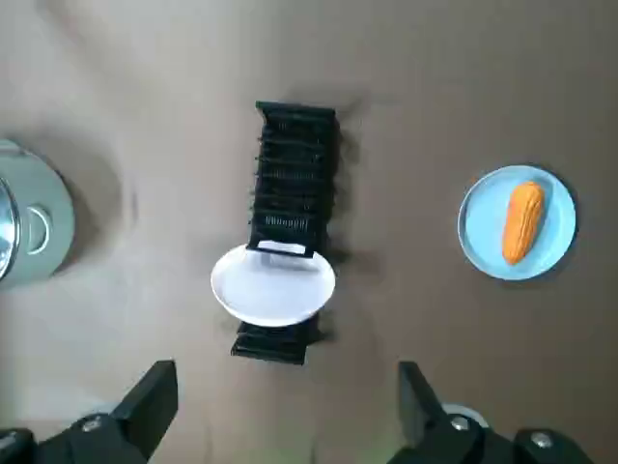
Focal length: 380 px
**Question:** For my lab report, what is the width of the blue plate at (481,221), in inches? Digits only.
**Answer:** 7.2

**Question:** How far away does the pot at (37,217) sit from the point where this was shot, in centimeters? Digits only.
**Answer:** 56.1

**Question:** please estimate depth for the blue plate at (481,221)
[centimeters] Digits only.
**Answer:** 61.8

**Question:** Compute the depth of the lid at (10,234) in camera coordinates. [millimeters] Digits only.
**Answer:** 568

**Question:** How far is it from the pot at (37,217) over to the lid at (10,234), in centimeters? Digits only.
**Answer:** 5.3

